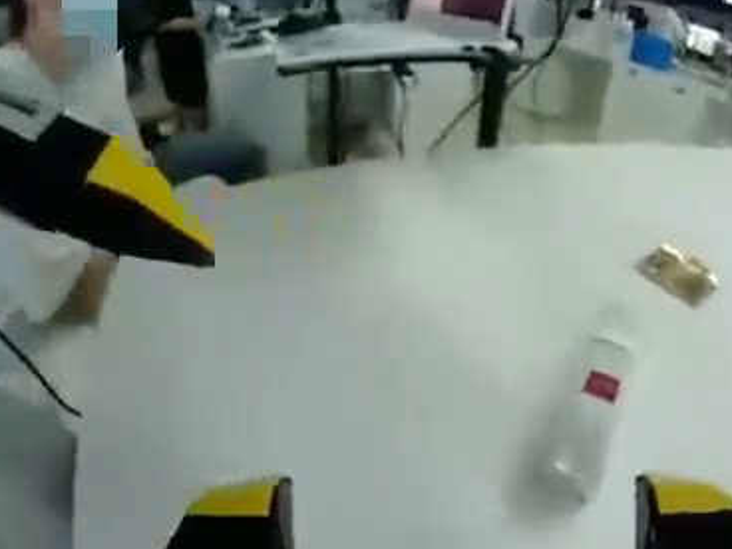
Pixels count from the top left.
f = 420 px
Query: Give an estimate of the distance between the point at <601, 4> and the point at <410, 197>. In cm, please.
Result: 471.6cm
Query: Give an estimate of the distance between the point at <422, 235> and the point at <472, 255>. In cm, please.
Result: 4.5cm
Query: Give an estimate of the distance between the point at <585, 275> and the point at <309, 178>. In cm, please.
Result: 28.4cm
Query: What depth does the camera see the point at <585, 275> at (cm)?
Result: 27.1cm
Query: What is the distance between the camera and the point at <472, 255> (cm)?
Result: 29.7cm
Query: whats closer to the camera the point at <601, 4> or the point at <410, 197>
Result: the point at <410, 197>
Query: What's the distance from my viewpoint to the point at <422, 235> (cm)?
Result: 32.4cm
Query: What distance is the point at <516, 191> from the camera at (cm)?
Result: 38.7cm
